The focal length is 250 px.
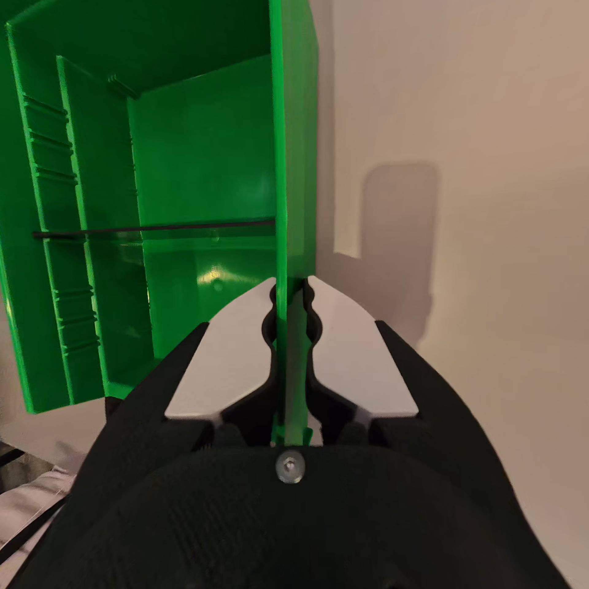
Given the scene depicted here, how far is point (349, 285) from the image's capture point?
19.3cm

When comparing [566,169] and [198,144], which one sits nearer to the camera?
[566,169]

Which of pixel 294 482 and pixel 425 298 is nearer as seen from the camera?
pixel 294 482

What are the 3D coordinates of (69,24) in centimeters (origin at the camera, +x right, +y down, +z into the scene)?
(-14.7, -17.6, 16.2)

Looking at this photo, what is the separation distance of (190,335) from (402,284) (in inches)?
5.86

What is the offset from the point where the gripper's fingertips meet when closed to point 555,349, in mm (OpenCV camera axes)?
(164, 41, 9)

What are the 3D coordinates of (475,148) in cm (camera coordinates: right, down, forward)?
(11.2, -9.1, 15.3)

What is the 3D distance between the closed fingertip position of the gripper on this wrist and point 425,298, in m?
0.10

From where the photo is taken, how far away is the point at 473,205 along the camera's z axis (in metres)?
0.16

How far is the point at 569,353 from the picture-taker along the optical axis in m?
0.15

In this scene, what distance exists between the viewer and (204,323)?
0.316 feet

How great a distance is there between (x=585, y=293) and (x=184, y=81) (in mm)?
318

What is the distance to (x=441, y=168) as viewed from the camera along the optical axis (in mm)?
161

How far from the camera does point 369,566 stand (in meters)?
0.04

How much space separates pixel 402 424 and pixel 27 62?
0.996ft

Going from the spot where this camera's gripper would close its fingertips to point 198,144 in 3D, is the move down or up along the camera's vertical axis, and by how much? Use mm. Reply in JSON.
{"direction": "up", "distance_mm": 118}

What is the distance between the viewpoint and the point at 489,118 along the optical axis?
14.9 centimetres

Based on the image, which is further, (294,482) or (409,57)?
(409,57)

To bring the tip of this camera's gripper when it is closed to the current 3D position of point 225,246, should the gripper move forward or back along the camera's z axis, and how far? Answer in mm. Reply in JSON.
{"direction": "forward", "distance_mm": 65}

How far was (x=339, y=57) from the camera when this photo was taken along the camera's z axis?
17.0 centimetres

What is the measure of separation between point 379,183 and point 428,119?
1.81 inches

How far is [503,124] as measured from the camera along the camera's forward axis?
14.7 cm

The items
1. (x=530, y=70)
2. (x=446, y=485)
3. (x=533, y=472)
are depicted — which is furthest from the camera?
(x=533, y=472)

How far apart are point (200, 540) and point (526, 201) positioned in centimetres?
21.2

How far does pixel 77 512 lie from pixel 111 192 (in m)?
0.24

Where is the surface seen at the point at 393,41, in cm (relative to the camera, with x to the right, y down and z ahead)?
(6.3, -16.3, 15.9)

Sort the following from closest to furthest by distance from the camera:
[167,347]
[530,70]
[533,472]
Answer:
1. [530,70]
2. [533,472]
3. [167,347]
